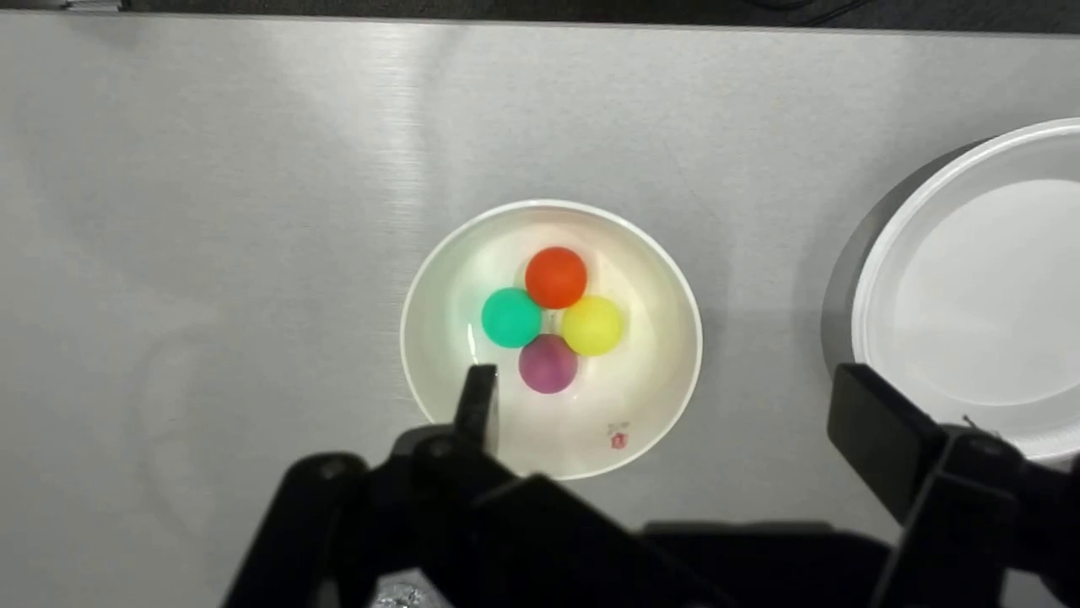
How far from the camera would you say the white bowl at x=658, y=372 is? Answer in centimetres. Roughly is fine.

The depth is 39cm.

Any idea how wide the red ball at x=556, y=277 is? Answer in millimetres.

Close to 39mm.

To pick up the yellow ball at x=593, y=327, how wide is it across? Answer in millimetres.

Looks like 39mm.

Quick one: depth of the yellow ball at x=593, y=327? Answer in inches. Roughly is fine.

About 15in from the camera.

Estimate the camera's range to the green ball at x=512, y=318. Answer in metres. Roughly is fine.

0.39m or so.

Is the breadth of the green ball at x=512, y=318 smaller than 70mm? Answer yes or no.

Yes

